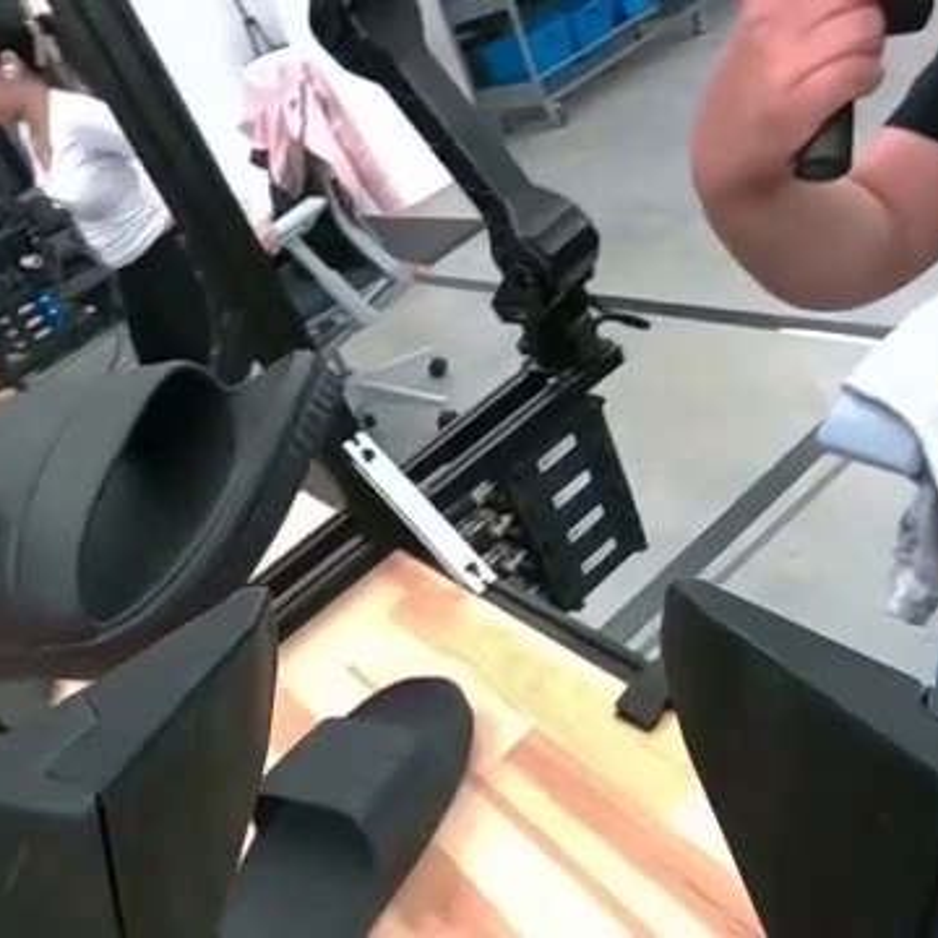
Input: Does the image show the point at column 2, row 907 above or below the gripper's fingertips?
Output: below
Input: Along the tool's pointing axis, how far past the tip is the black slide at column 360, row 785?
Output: roughly 26.9 cm
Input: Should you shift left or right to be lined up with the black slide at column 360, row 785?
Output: left
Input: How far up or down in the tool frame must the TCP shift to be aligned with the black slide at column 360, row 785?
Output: 25.2 cm down
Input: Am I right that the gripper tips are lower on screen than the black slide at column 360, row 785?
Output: no
